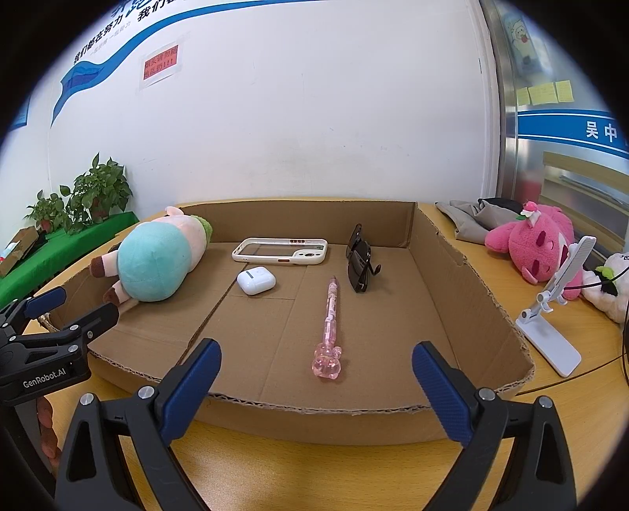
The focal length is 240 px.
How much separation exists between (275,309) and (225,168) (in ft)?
2.669

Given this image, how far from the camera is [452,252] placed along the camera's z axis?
219mm

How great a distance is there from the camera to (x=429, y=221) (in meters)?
0.292

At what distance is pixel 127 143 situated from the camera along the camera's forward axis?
820 mm

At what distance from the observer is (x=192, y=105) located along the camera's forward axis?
28.77 inches

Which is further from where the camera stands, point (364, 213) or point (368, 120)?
point (368, 120)

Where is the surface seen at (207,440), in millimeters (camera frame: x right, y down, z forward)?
(-78, 122, 130)

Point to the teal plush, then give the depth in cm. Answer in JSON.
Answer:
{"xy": [157, 263], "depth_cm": 23.1}

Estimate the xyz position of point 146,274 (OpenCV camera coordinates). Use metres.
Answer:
(-0.192, 0.004, 0.226)

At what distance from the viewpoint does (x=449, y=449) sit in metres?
0.116

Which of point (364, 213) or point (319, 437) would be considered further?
point (364, 213)

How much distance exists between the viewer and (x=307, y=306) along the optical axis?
0.268m

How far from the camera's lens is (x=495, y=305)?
13.4 cm

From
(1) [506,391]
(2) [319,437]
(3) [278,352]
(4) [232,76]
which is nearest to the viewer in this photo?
(1) [506,391]

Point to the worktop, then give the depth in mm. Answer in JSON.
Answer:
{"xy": [314, 467], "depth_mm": 118}

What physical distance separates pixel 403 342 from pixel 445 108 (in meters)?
0.867

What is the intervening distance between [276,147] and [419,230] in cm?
67.6

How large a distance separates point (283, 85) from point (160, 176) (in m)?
0.685

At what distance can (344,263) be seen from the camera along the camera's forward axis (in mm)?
356
